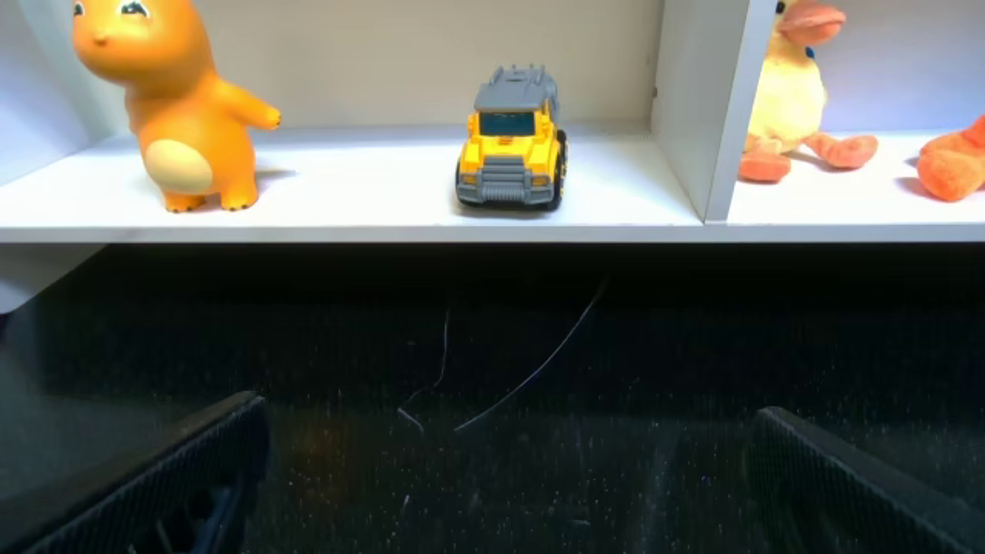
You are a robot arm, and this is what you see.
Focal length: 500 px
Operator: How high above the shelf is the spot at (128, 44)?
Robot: It's 10.9 cm up.
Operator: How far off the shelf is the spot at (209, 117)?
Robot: It's 6.3 cm up.
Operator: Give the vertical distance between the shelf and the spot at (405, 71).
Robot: It's 4.9 cm up.
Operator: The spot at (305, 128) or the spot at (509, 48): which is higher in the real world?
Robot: It's the spot at (509, 48).
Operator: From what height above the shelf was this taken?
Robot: The camera is at 14.4 cm.
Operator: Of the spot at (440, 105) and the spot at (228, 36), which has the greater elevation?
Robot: It's the spot at (228, 36).
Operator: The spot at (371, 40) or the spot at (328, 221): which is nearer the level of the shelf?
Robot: It's the spot at (328, 221).
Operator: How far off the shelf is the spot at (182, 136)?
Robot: It's 5.6 cm up.
